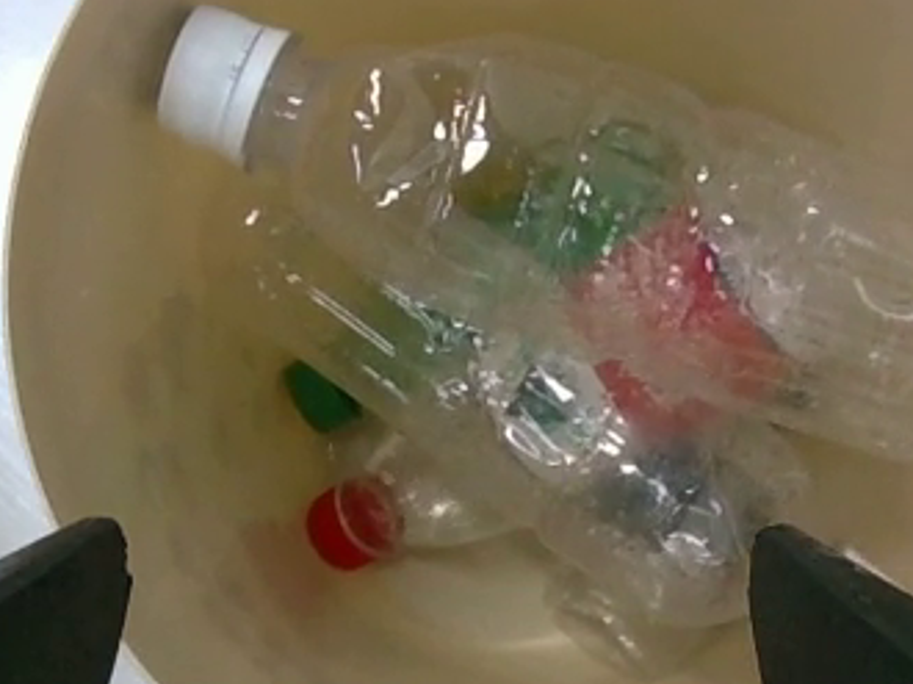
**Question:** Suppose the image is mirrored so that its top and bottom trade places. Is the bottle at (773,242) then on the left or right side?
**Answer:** Right

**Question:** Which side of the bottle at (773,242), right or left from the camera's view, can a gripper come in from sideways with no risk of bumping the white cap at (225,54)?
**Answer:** Right

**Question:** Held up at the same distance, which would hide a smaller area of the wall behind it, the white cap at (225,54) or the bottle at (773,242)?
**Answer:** The white cap

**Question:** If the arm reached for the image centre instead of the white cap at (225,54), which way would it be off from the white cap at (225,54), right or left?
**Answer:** Right

